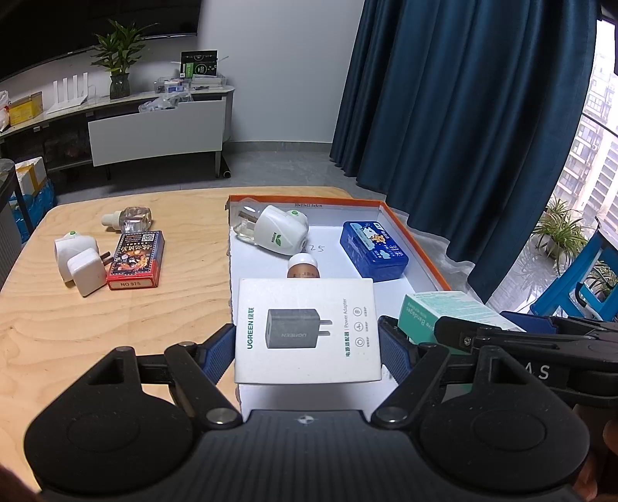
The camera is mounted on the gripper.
[INFO] measured depth of the wooden table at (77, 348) (centimeters): 20.4
[INFO] the grey plug width across (centimeters): 2.7
[INFO] the wooden table to the grey plug at (307, 328) dist (centimeters): 23.8
[INFO] sensor-to-grey plug distance (centimeters): 14.1
